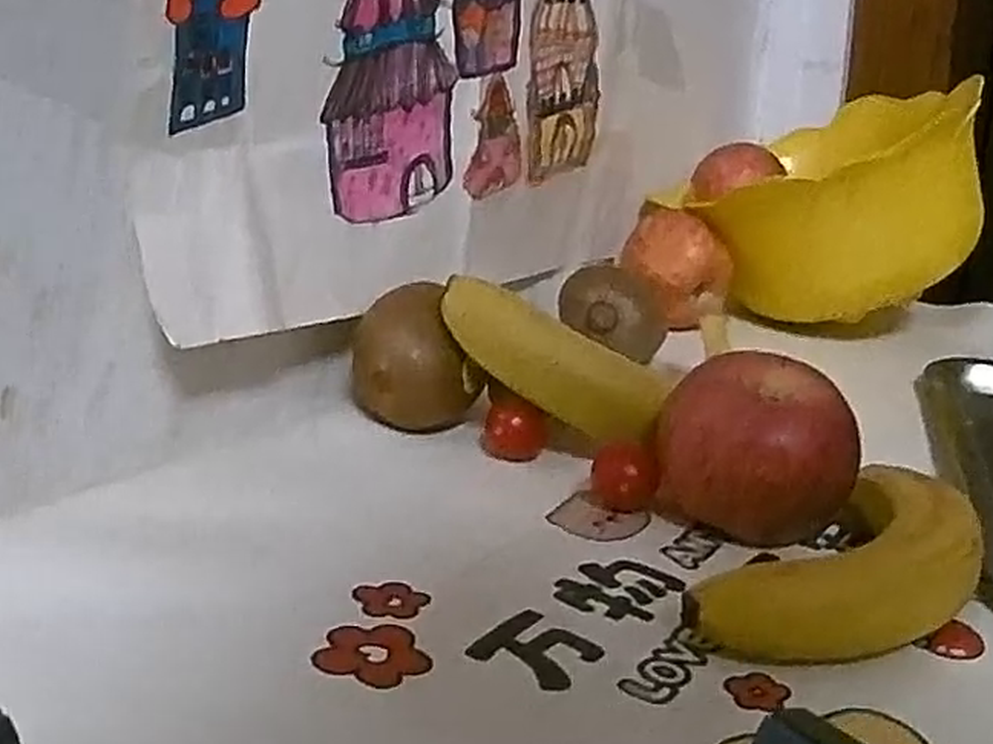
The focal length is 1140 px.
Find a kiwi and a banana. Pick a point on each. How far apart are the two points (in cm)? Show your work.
Kiwi: at (414, 378), depth: about 43.8 cm
Banana: at (865, 599), depth: about 30.7 cm
Offset in the image plane: about 14.5 cm
Depth offset = 43.8 - 30.7 = 13.1 cm
Distance = sqrt(offset in the image plane^2 + depth offset^2) = sqrt(14.5^2 + 13.1^2) = 19.5 cm
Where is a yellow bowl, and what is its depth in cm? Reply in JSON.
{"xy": [874, 205], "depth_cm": 56.1}
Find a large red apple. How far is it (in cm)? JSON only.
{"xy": [754, 434], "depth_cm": 36.3}
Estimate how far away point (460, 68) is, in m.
0.479
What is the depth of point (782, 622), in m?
0.305
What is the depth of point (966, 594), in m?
0.323
